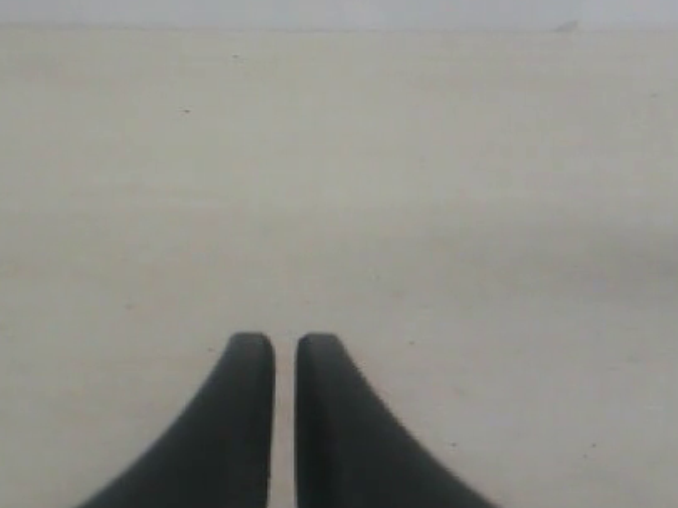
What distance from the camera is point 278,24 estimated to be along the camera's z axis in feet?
2.06

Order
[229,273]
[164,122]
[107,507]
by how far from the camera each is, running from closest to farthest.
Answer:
[107,507] → [229,273] → [164,122]

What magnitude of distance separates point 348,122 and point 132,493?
47.9cm

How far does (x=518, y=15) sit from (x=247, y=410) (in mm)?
633

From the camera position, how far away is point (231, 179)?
0.47 metres

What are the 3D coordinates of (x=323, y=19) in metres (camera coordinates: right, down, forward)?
(-0.012, -0.183, 0.632)

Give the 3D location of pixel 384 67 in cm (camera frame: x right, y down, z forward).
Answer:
(3.4, -13.9, 60.9)

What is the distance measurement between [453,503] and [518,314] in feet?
1.14

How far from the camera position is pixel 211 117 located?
523mm

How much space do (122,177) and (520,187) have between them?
236 millimetres

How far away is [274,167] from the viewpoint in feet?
1.59

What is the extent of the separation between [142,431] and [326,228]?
0.16m

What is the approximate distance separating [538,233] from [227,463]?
0.41 meters

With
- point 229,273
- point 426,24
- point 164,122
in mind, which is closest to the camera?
point 229,273

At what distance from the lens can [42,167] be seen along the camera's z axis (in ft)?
1.50

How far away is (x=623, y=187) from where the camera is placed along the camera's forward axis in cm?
51.5

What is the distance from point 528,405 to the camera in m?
0.37

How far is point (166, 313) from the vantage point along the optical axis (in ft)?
1.25

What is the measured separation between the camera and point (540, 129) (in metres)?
0.56

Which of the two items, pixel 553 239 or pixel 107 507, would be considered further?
pixel 553 239

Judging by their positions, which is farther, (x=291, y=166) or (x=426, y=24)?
(x=426, y=24)

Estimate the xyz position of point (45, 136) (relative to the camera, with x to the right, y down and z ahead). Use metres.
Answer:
(-0.176, -0.071, 0.483)

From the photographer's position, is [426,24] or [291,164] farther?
[426,24]
